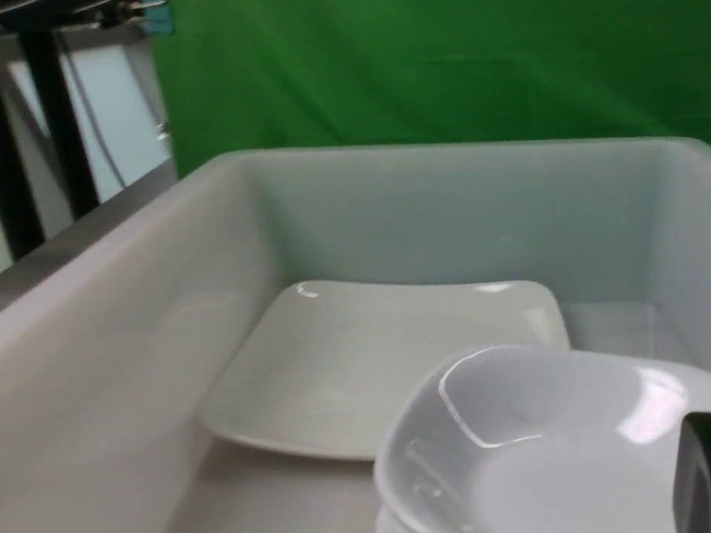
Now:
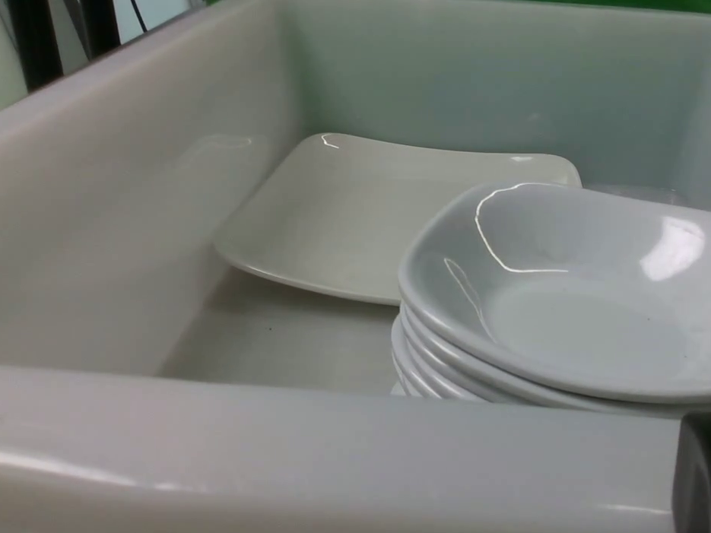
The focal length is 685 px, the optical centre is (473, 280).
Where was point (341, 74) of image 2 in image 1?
[314, 226]
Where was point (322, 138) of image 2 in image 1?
[299, 288]
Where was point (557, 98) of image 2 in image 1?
[525, 227]
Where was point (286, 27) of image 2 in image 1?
[258, 190]
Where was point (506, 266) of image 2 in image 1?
[482, 442]
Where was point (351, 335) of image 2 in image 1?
[342, 499]
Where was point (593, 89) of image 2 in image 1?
[558, 215]
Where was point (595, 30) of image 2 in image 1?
[552, 163]
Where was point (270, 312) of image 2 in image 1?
[258, 482]
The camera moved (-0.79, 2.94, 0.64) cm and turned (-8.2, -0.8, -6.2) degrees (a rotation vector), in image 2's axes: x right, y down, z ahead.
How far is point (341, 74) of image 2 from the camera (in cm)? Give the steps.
Same point in image 1: (314, 226)
Lens distortion: small
Corrected for the turn = (314, 226) rotated by (8.2, 0.8, 6.2) degrees = (333, 109)
Shift in y = 109 - 74 = 35 px
Pixels from centre = 109 - 280 = -171 px
Depth = (focal length * move down - pixels from centre * move ahead) / shift = (685 * 2.94 - (-171) * 0.64) / 35 = (2013.9 - (-109.44)) / 35 = 2123.34 / 35 = 60.7 cm
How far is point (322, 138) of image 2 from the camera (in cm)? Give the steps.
Same point in image 1: (299, 288)
Lens distortion: small
Corrected for the turn = (299, 288) rotated by (8.2, 0.8, 6.2) degrees = (313, 171)
Shift in y = 171 - 138 = 33 px
Pixels from centre = 171 - 280 = -109 px
Depth = (focal length * move down - pixels from centre * move ahead) / shift = (685 * 2.94 - (-109) * 0.64) / 33 = (2013.9 - (-69.76)) / 33 = 2083.66 / 33 = 63.1 cm
